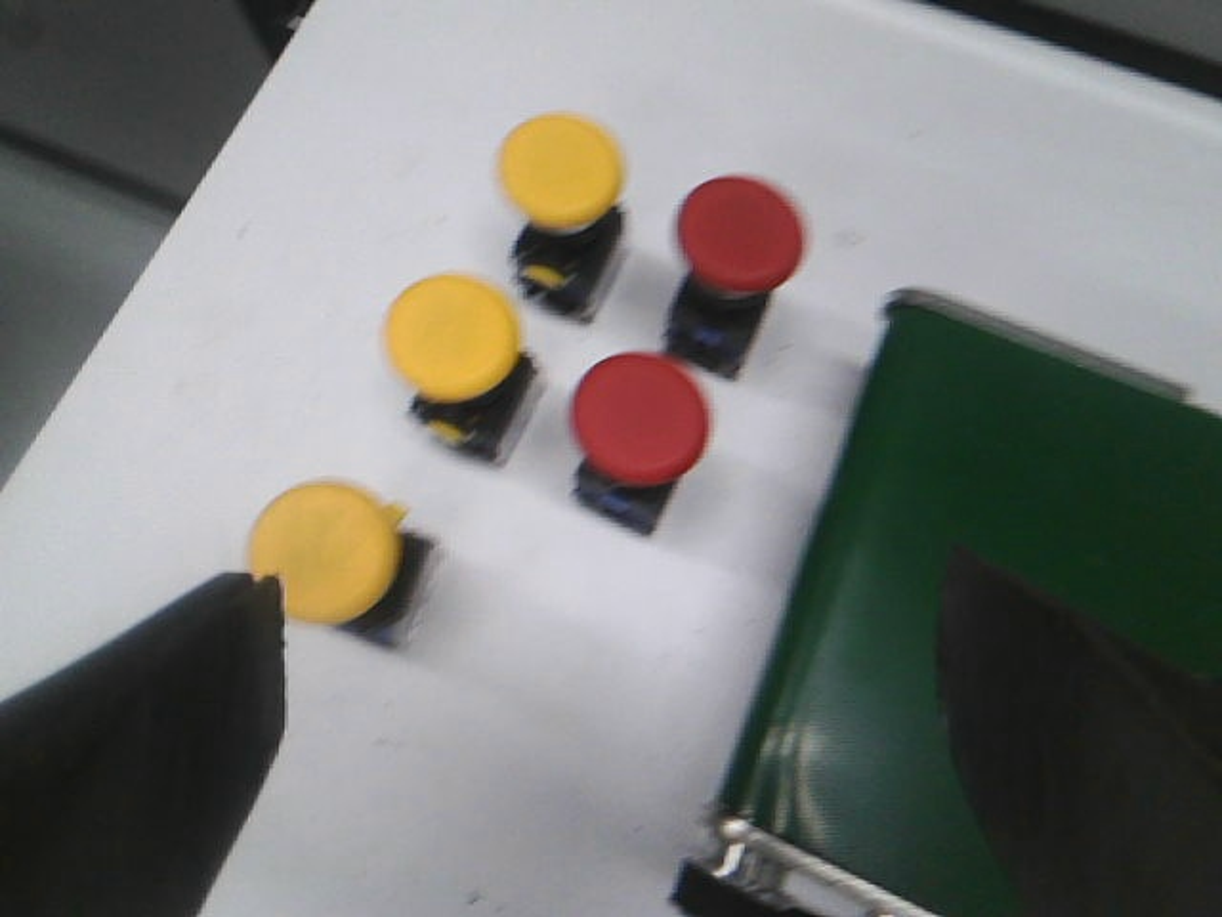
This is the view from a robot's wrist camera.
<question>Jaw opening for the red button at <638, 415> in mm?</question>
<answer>36</answer>
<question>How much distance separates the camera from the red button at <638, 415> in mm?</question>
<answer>248</answer>
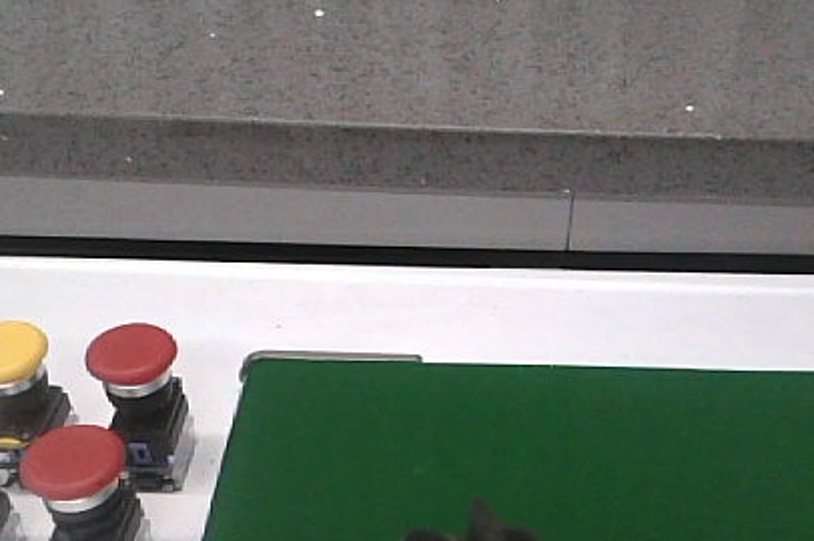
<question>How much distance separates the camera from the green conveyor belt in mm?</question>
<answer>376</answer>
